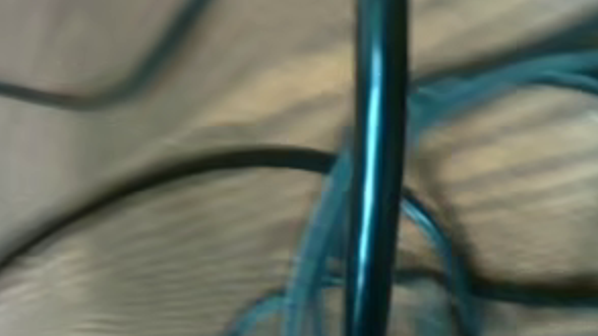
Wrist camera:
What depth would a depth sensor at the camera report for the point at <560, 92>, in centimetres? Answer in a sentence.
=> Looking through the camera, the point at <560, 92> is about 12.8cm away.
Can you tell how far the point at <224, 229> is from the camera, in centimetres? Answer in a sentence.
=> The camera sees the point at <224, 229> at a depth of 22.6cm.
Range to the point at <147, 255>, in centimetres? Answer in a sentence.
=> The camera sees the point at <147, 255> at a depth of 27.0cm.
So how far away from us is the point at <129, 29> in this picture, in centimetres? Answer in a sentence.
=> The range from the camera to the point at <129, 29> is 22.9cm.
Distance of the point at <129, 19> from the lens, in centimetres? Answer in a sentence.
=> Judging by eye, the point at <129, 19> is 22.7cm from the camera.
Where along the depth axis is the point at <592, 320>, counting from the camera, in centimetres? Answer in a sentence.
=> Seen from the camera, the point at <592, 320> lies at a depth of 13.6cm.
